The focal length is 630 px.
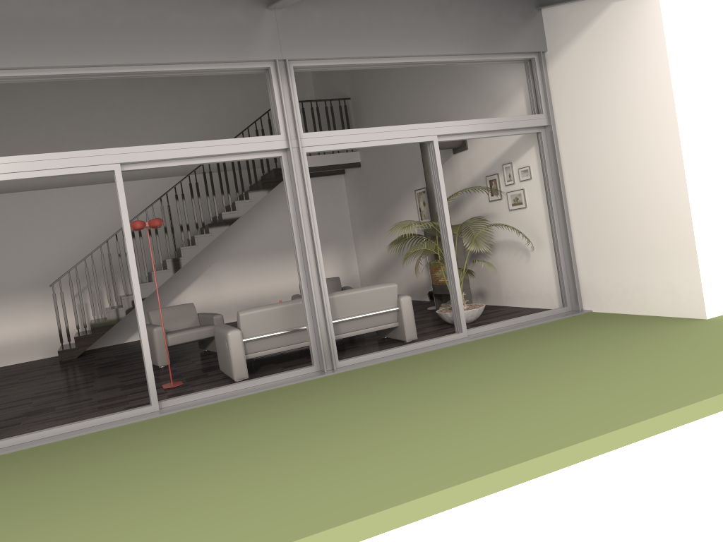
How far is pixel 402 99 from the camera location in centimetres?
1063

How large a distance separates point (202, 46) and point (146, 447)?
11.5 feet

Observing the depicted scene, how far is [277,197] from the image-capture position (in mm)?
12952

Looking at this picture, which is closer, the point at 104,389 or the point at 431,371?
the point at 431,371

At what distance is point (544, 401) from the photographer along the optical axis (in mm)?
4123

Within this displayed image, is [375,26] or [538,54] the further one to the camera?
[538,54]

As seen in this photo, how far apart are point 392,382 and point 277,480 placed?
6.51 ft

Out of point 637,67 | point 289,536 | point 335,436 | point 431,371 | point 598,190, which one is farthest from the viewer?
point 598,190

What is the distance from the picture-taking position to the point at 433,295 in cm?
969

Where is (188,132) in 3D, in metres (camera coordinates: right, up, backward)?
(-3.67, 2.44, -13.31)

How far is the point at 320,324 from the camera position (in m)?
6.11

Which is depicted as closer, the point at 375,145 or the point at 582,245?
the point at 375,145

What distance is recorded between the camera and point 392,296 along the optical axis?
275 inches

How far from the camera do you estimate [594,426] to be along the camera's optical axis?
11.5ft

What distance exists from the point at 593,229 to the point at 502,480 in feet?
15.0

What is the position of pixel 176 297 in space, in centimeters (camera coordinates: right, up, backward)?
(-357, -98, -1209)

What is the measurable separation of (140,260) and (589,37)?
8770 millimetres

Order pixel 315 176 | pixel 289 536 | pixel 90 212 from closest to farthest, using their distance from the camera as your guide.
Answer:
pixel 289 536 → pixel 90 212 → pixel 315 176

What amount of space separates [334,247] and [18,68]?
865cm

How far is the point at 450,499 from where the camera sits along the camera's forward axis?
2.99m

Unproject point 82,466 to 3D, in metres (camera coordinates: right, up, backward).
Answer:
(-1.91, -1.50, -4.27)

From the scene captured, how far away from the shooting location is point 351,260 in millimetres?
13526

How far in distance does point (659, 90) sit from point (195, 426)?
5.16m
